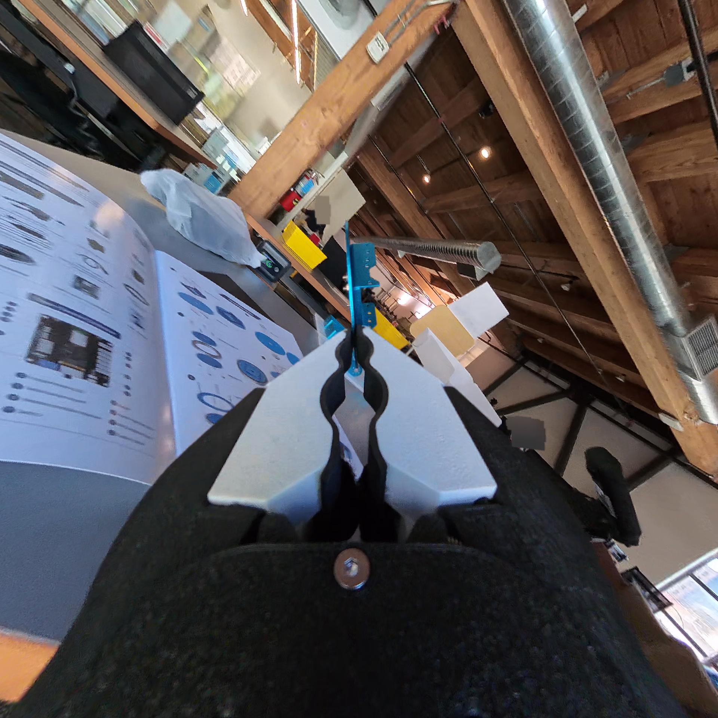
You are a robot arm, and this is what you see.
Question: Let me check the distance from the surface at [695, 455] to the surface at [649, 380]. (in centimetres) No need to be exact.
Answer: About 172 centimetres

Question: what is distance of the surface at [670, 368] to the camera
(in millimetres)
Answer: About 3676 millimetres

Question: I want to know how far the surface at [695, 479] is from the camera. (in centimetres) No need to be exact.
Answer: About 478 centimetres

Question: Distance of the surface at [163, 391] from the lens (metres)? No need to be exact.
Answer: About 0.18 metres

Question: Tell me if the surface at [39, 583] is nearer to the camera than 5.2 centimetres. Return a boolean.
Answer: False

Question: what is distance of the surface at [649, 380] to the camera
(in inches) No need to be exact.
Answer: About 155 inches

